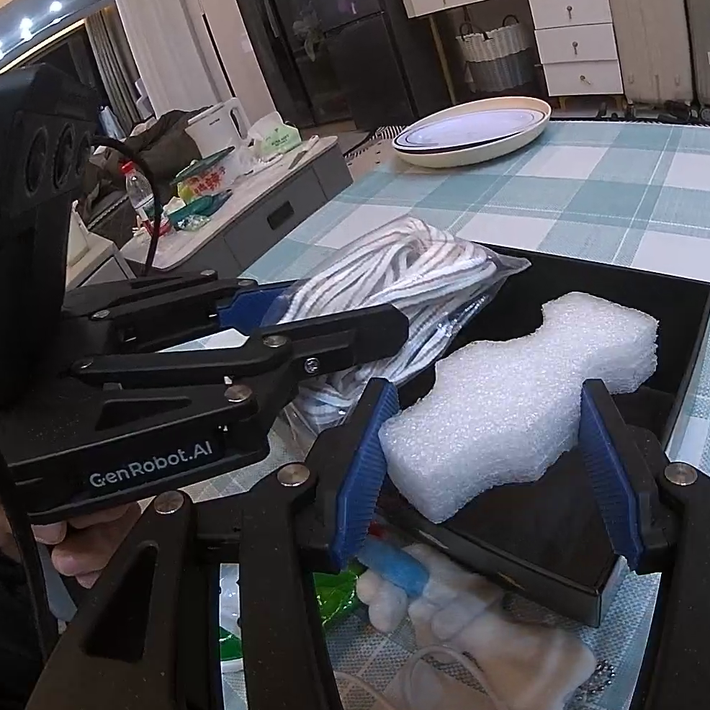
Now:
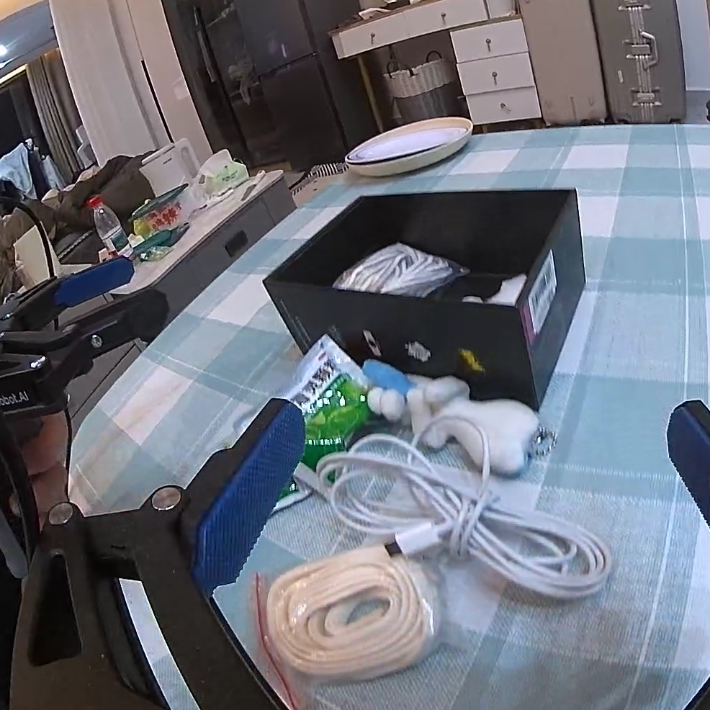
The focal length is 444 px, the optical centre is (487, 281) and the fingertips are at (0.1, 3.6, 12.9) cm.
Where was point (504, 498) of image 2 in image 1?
out of view
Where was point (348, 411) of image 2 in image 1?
[336, 593]
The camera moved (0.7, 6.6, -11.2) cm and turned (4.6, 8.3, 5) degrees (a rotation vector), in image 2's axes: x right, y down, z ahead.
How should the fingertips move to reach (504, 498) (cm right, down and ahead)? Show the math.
Same point in image 1: out of view, so can't triangulate
Depth ~ 19.2 cm
Right of the camera ~ 0.8 cm
Down from the camera ~ 10.2 cm
From the fingertips = (right, down, depth) - fingertips = (0.8, 10.2, 19.2) - (0.1, 3.6, 12.9) = (0.7, 6.6, 6.3) cm
Between the fingers? no
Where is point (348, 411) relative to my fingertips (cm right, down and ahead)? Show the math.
Same point in image 1: (336, 593)
Lens distortion: too large to triangulate
Depth ~ 22.3 cm
Right of the camera ~ -7.4 cm
Down from the camera ~ 7.0 cm
From the fingertips = (right, down, depth) - fingertips = (-7.4, 7.0, 22.3) - (0.1, 3.6, 12.9) = (-7.5, 3.4, 9.4) cm
Between the fingers? no
